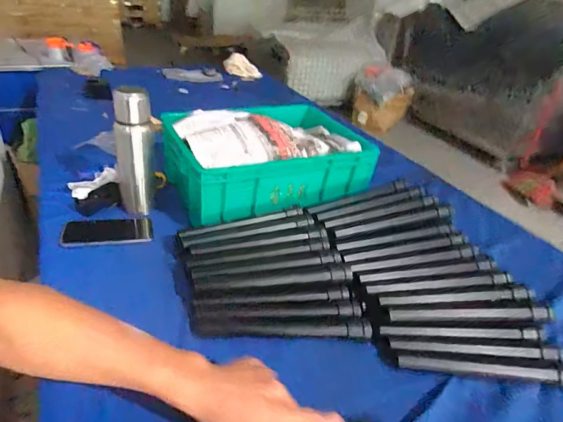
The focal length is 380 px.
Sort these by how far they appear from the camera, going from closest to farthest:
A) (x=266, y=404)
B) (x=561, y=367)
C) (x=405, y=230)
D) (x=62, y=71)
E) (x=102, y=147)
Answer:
1. (x=266, y=404)
2. (x=561, y=367)
3. (x=405, y=230)
4. (x=102, y=147)
5. (x=62, y=71)

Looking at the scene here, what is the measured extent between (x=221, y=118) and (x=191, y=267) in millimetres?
387

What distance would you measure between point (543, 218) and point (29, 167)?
8.885 feet

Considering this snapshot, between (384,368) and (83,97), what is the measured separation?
1.20 m

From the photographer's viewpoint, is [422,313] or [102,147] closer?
[422,313]

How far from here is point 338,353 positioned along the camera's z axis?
0.54 m

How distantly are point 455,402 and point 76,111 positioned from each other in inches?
49.64

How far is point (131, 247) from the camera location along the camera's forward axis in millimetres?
657

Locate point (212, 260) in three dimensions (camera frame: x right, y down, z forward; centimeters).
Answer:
(-11.5, 8.2, 62.1)

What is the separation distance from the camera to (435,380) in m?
0.52

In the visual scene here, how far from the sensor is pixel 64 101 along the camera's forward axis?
122.4 centimetres

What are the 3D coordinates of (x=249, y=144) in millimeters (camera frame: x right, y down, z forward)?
(-66, -133, 772)

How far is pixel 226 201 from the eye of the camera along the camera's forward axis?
70.5 cm

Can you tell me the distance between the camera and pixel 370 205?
0.78 meters

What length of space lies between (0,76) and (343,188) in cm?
148.5

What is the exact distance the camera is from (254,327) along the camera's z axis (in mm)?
549

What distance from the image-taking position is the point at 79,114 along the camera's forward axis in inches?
47.28

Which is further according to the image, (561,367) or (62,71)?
(62,71)

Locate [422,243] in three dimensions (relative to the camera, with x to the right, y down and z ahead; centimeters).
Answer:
(25.2, 5.9, 72.4)

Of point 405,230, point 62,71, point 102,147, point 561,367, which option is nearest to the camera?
point 561,367

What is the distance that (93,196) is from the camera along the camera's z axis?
29.89 inches

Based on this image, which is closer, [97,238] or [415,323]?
[415,323]

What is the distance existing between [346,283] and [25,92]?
5.099 feet
